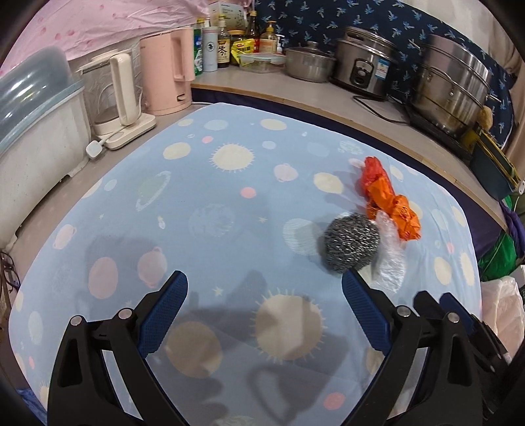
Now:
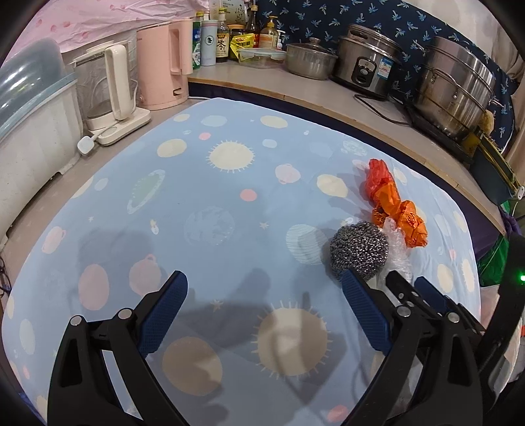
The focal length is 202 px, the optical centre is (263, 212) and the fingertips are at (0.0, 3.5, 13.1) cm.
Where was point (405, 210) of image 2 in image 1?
[397, 204]
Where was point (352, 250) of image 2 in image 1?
[343, 240]
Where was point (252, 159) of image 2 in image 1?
[252, 160]
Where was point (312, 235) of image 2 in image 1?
[308, 228]
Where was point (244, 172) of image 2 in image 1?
[245, 172]
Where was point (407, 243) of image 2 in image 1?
[401, 236]
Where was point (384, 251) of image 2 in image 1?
[374, 240]
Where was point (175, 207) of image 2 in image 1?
[180, 204]
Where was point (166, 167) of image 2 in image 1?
[172, 168]
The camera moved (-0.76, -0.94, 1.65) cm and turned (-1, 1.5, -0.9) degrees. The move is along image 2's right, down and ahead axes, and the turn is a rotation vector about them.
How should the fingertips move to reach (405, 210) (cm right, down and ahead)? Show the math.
Match in image 1: (397, 204)
Lens distortion: too large to triangulate
Estimated depth: about 18.4 cm
Right of the camera: about 15.8 cm
Down from the camera: about -0.3 cm
From the fingertips = (right, down, depth) - fingertips = (15.8, -0.3, 18.4) - (0.0, 3.5, 13.1) = (15.8, -3.8, 5.3) cm
Would the fingertips close on that exact spot? no
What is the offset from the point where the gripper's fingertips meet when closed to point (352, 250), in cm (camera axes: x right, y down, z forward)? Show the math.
Match in image 1: (343, 240)
Lens distortion: too large to triangulate
Estimated depth: about 15.3 cm
Right of the camera: about 7.3 cm
Down from the camera: about 3.1 cm
From the fingertips = (right, down, depth) - fingertips = (7.3, 3.1, 15.3) - (0.0, 3.5, 13.1) = (7.3, -0.4, 2.2) cm
Would the fingertips close on that exact spot? no
